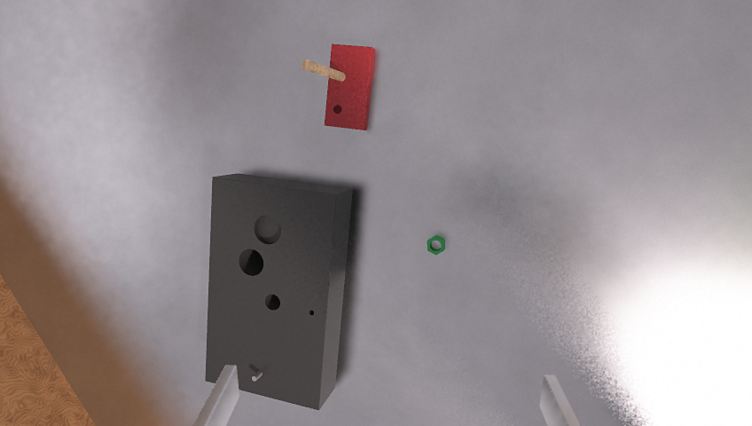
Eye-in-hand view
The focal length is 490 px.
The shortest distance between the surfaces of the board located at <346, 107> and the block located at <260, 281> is 4.7 cm.
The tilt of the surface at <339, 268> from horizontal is 90 deg.
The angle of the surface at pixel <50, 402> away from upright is 0 deg.
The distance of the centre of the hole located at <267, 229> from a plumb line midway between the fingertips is 14.7 cm.
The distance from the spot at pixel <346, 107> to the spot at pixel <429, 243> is 12.1 cm.
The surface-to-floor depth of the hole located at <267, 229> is 0.6 cm.
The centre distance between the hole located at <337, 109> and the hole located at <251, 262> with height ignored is 13.4 cm.
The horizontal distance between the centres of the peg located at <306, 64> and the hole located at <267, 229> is 12.6 cm.
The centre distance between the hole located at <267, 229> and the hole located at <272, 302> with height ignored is 5.8 cm.
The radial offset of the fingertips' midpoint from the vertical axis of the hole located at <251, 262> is 16.5 cm.
